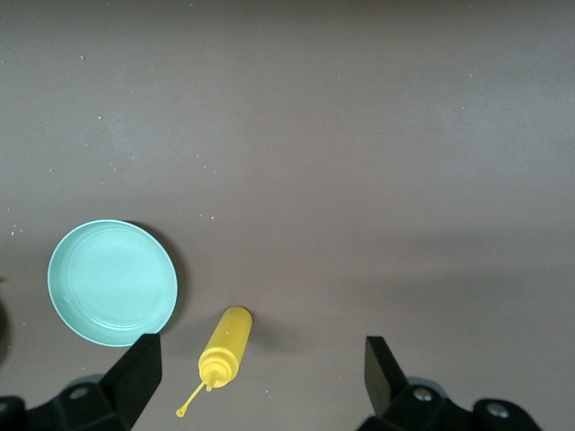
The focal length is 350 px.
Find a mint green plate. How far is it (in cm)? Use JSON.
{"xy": [112, 282], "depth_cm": 54.1}
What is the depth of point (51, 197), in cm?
53.3
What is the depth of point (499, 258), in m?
0.520
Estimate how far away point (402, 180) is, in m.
0.511
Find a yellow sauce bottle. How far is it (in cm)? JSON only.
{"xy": [220, 359], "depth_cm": 40.2}
